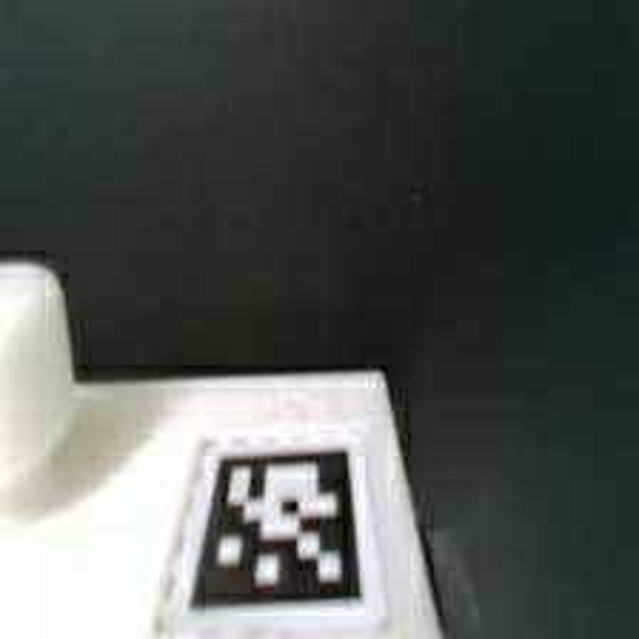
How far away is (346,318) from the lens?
0.335ft

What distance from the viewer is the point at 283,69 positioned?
3.74 inches

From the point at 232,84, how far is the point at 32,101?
41 mm

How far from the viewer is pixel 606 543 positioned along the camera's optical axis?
0.368ft

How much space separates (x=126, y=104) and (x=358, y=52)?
4.9 cm

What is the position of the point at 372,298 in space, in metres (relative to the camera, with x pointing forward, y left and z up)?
(0.102, -0.011, 0.002)

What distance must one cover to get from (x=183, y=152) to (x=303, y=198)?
2.6cm

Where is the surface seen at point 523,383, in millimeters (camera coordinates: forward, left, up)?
(106, -47, -9)

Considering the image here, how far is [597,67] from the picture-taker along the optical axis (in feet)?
0.319

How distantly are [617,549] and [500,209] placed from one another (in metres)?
0.059

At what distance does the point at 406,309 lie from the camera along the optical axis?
0.102 meters

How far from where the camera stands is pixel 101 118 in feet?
0.311

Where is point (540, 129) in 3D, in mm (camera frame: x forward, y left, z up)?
(98, -47, 23)

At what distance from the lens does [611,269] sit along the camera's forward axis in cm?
10.3

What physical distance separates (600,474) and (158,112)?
0.113 m

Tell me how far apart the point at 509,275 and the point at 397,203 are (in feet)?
0.089

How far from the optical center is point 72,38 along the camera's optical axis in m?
0.093

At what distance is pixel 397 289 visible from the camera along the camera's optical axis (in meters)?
0.102
